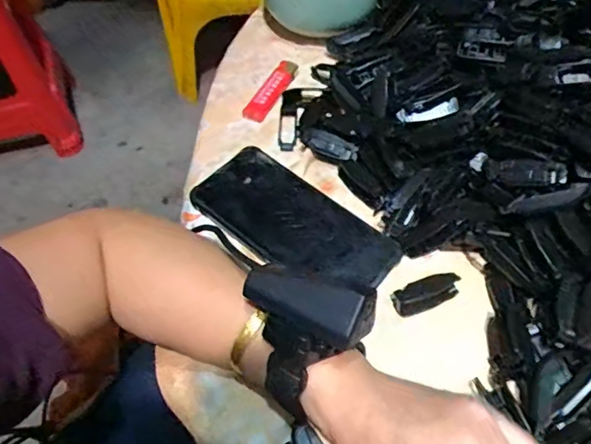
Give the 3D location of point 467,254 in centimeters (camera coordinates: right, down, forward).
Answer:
(13.3, 2.5, 39.1)

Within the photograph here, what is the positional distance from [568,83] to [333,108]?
18.6 centimetres

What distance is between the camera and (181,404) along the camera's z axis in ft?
1.13

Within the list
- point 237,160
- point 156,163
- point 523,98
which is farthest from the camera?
point 156,163

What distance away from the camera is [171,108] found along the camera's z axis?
65.35 inches

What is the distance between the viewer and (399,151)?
0.42 m

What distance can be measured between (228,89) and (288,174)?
0.425 feet

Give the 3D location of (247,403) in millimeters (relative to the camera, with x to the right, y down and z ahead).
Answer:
(-31, 117, 326)

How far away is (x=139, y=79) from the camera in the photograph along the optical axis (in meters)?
1.61

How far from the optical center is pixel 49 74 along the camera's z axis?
1342 mm

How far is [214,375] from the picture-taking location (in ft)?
1.12

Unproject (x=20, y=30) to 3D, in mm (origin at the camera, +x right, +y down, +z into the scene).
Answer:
(-687, -479, 1263)

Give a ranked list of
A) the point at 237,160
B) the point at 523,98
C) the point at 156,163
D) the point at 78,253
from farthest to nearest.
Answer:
the point at 156,163, the point at 237,160, the point at 523,98, the point at 78,253

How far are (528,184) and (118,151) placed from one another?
55.70 inches

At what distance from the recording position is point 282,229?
392 mm

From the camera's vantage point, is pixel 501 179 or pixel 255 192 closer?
pixel 501 179

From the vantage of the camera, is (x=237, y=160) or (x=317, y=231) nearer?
(x=317, y=231)

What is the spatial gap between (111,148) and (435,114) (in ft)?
4.41

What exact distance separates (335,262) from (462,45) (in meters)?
0.23

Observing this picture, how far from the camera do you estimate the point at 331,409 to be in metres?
0.27

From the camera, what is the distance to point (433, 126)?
0.41 m

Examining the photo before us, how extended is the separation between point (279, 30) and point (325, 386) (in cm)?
39.2

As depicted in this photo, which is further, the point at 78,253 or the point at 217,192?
the point at 217,192
